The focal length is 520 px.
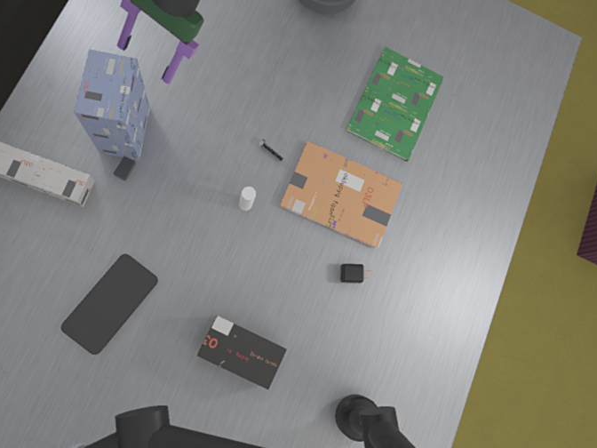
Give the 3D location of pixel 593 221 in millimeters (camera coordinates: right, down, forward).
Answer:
(1074, -8, 1914)

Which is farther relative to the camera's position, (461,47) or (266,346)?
(461,47)

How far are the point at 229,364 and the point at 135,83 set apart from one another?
1.438 feet

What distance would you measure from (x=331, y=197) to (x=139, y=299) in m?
0.37

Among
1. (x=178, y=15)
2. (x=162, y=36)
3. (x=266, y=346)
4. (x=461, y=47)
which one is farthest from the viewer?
(x=461, y=47)

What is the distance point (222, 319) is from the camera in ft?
2.62

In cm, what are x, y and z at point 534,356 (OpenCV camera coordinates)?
(82.1, 46.2, 183.0)

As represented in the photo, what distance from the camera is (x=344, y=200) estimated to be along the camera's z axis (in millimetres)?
928

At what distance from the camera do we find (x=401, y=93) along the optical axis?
3.251 ft

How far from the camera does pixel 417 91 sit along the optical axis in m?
1.00

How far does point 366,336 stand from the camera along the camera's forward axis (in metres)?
0.91

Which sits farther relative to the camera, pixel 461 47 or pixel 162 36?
pixel 461 47

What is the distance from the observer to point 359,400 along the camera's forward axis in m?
0.85

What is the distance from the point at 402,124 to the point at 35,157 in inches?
25.06

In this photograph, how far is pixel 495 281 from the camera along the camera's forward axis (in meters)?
0.96

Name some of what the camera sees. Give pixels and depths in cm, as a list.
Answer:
- phone (109,304): 83.6 cm
- cylinder (247,198): 83.4 cm
- plug (353,273): 89.4 cm
- box (27,169): 82.2 cm

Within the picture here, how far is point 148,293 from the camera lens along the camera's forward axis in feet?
2.80

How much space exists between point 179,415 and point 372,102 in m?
0.64
